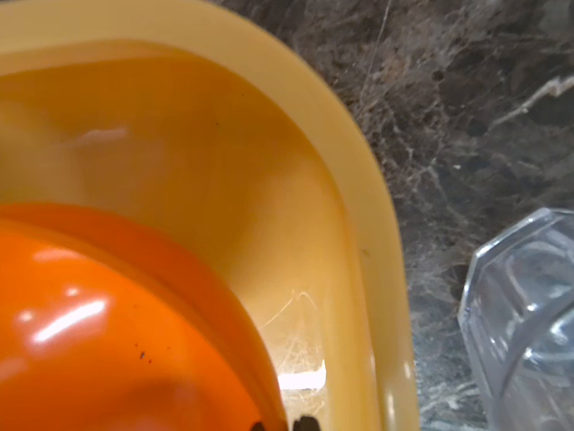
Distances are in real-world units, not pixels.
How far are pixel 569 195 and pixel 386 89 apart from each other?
71mm

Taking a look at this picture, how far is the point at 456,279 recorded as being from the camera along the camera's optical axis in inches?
5.82

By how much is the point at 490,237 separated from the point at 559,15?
0.225 ft

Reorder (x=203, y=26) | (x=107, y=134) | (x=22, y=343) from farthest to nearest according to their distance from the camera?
(x=107, y=134) > (x=22, y=343) > (x=203, y=26)

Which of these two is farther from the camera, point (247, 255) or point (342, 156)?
point (247, 255)

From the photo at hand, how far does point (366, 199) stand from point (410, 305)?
97 mm

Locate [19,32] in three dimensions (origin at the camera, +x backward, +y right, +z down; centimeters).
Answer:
(-6.9, -4.7, -3.0)

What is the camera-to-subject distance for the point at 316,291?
0.501 ft

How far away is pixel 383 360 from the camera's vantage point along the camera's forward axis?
77 millimetres

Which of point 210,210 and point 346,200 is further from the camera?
point 210,210

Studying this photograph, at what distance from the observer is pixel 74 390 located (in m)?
0.12

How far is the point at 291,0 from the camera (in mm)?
129

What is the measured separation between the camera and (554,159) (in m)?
0.13

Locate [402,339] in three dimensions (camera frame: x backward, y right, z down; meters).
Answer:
(-0.076, 0.022, 0.022)

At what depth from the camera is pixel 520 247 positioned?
5.45 inches

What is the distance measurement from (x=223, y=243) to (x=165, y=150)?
3.9 centimetres

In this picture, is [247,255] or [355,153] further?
[247,255]

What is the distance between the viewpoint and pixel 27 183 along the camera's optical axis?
6.16 inches

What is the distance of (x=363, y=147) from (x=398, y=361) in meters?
0.04

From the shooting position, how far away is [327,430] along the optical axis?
0.17 metres

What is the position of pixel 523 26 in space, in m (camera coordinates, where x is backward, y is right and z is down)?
(-0.122, 0.073, -0.055)

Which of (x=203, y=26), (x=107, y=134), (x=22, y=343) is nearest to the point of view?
(x=203, y=26)

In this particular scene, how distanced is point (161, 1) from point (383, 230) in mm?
52
